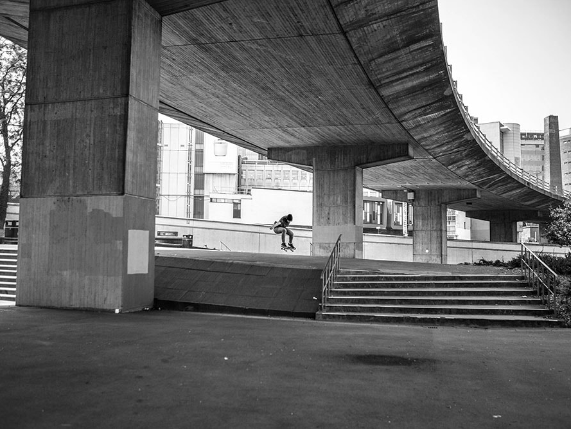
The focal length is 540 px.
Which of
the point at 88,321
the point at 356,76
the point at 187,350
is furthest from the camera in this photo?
the point at 356,76

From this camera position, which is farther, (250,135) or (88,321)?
(250,135)

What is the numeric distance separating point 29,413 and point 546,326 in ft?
35.2

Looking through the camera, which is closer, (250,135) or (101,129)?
(101,129)

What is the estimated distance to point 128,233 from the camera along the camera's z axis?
1224cm

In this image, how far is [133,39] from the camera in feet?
40.3

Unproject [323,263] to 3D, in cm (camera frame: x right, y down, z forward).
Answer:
(134, 172, 1899)

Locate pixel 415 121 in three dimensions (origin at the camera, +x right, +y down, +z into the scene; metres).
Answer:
(5.79, -4.13, 23.99)

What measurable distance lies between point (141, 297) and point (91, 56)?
5.73m

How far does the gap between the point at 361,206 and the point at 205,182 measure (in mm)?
45151

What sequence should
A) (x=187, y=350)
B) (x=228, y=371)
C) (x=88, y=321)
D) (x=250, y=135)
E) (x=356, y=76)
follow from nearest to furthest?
(x=228, y=371), (x=187, y=350), (x=88, y=321), (x=356, y=76), (x=250, y=135)

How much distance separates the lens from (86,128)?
12.3m

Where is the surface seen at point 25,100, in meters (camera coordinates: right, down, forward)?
(-6.13, -2.68, 12.65)

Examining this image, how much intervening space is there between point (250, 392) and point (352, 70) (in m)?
15.1

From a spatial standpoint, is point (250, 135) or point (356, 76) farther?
point (250, 135)

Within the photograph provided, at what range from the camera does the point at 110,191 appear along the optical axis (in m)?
12.1

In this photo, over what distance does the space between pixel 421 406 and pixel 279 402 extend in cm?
135

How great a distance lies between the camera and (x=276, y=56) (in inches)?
698

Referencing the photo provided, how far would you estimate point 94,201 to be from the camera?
1219 cm

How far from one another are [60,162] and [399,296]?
906 centimetres

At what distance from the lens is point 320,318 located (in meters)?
13.0

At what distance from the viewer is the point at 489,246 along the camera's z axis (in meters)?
45.3

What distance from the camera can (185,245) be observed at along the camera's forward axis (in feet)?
117
